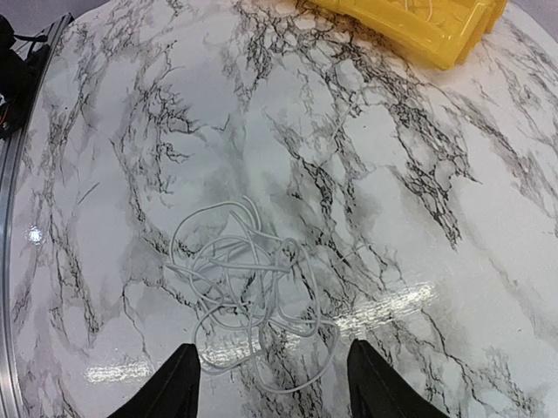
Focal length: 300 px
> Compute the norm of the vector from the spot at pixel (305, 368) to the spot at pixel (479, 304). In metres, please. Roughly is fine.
0.12 metres
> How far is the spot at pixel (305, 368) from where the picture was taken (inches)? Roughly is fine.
6 inches
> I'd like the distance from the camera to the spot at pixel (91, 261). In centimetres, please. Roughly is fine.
21 centimetres
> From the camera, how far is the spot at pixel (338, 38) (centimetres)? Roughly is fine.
26 centimetres
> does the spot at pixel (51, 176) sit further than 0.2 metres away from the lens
yep
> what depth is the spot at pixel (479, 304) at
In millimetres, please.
156 millimetres
